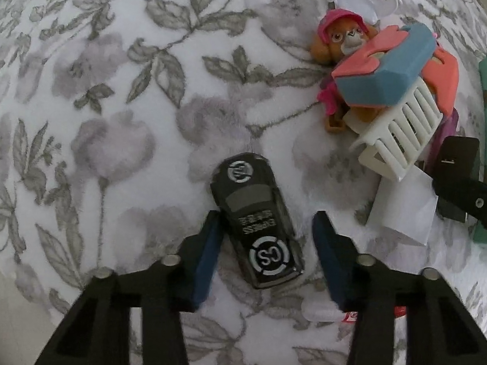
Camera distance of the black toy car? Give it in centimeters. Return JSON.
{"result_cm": 10.9}

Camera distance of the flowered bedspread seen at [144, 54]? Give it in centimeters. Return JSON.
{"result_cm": 13.7}

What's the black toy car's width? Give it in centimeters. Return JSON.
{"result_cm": 3.0}

